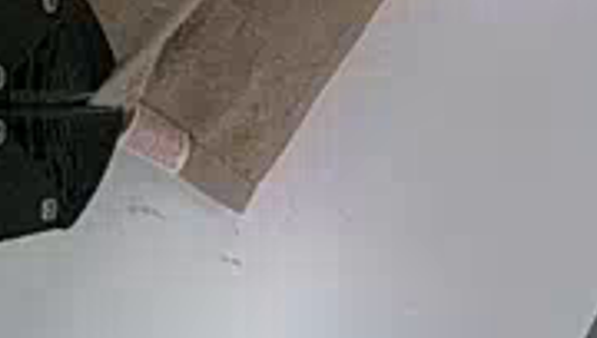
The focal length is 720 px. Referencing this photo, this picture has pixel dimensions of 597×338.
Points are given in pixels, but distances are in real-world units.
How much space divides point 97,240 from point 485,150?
0.209m

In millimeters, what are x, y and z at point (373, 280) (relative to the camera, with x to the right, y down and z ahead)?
(40, 57, 380)

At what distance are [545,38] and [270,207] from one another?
0.187m

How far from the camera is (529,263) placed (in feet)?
1.429

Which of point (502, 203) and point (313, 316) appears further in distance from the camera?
point (502, 203)

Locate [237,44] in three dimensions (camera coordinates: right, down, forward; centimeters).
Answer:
(-2.6, -5.4, 30.9)

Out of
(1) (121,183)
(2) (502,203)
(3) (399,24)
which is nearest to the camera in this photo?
(1) (121,183)

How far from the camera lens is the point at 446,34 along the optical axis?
0.361 m

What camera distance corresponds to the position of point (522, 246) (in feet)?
1.405

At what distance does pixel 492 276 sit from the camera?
1.384 ft

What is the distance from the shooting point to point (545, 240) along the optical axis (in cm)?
43.7

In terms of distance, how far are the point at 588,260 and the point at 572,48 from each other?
0.145 metres

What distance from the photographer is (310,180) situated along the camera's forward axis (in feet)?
1.135

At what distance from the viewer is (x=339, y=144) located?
349 mm

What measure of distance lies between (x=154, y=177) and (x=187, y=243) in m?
0.035

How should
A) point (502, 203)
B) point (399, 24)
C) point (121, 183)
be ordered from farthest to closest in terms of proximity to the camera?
point (502, 203) > point (399, 24) > point (121, 183)

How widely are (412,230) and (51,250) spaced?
7.08 inches

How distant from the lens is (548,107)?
410mm

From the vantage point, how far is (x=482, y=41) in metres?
0.374

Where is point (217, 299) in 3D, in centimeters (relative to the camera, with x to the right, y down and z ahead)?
(-3.6, 5.9, 34.0)

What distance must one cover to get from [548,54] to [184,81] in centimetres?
21.6

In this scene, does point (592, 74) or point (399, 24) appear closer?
point (399, 24)
